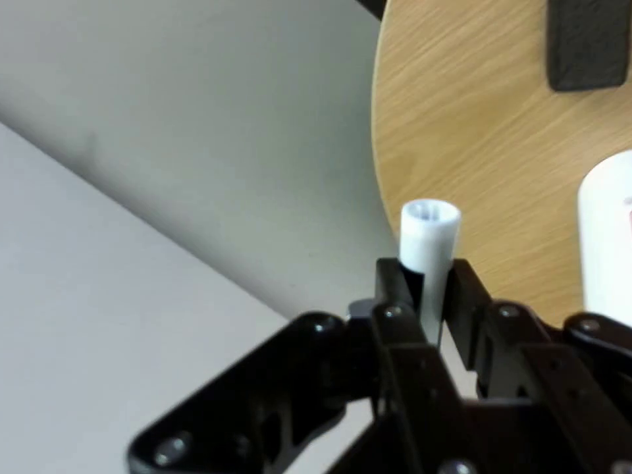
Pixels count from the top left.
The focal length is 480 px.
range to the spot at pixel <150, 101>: 56.2 centimeters
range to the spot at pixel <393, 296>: 14.0 centimeters
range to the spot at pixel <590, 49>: 31.3 centimeters
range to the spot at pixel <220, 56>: 65.6 centimeters
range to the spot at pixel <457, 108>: 40.4 centimeters
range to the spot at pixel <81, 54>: 54.4 centimeters
